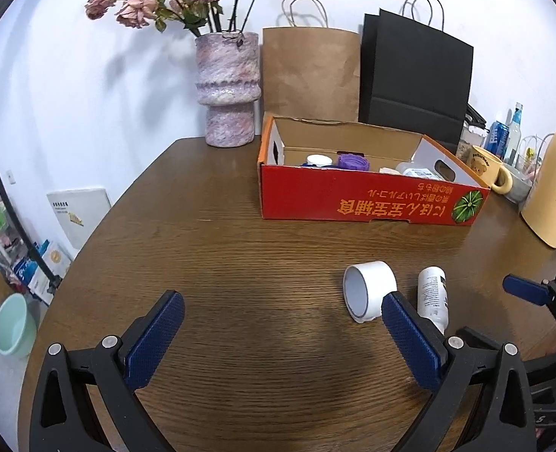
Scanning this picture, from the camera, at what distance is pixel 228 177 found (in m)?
0.35

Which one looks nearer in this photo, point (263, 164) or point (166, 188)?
point (263, 164)

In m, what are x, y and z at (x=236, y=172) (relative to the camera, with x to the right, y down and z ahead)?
(-0.067, -0.085, 0.364)

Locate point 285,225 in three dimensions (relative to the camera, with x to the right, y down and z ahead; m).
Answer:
(0.008, -0.001, 0.262)

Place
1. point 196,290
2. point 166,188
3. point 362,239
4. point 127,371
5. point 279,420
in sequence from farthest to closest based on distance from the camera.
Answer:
point 166,188 > point 362,239 > point 196,290 > point 279,420 > point 127,371

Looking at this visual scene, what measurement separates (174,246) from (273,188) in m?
0.12

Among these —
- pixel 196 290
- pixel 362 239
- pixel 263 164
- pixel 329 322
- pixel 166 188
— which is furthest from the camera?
pixel 166 188

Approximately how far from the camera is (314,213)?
0.858 ft

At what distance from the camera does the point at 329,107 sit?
1.385 ft

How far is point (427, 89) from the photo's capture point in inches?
13.62

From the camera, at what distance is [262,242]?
0.24m

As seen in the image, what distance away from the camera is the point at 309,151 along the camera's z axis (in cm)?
43.3

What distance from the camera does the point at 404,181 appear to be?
22.6 centimetres

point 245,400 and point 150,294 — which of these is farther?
point 150,294

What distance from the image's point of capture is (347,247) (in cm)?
23.8

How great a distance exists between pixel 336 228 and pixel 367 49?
38.1cm

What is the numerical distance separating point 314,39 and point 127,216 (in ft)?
1.50

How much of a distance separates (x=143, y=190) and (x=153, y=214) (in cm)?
8.0

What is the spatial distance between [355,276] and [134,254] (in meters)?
0.22

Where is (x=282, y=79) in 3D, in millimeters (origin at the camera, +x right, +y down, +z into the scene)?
(7, -296, 409)

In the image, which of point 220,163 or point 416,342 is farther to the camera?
point 220,163

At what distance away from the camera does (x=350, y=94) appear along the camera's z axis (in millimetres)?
407

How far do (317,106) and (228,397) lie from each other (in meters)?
0.48
